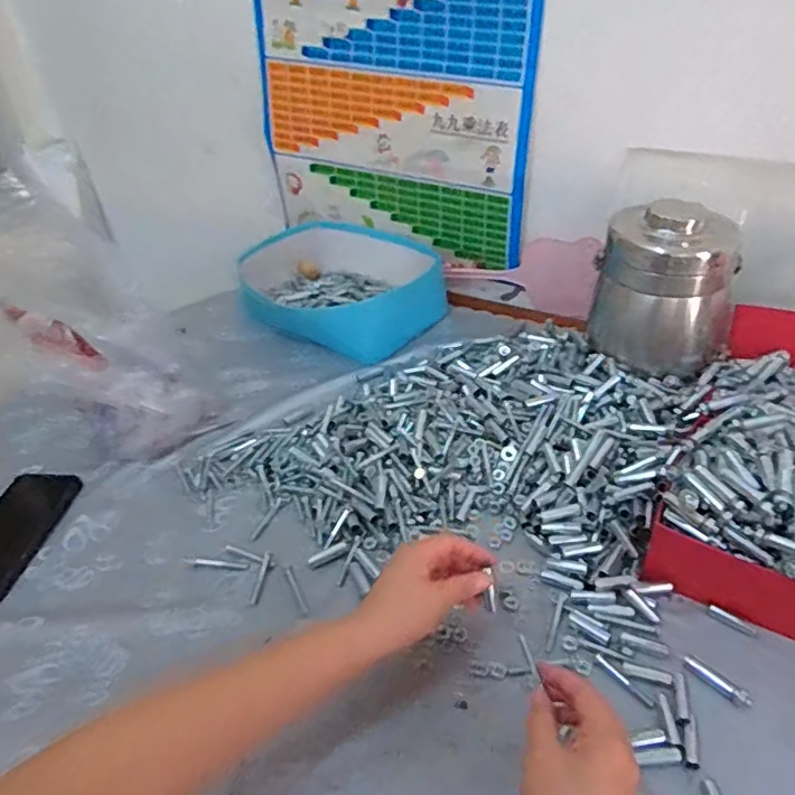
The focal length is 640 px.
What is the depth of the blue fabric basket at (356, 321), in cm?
101.1
